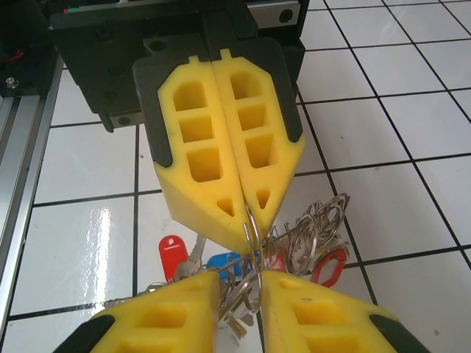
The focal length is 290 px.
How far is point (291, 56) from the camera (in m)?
0.136
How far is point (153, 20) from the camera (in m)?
0.101
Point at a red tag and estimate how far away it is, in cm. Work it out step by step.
Pixel: (171, 255)
Edge pixels: (160, 260), (187, 254)
Apparent size = sqrt((187 - 160)**2 + (260 - 254)**2) = 28 px
Physical size ~ 2.4 cm
Depth = focal length * physical size / apparent size = 290 * 2.4 / 28 = 24.9 cm
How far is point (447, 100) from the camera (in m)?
0.371
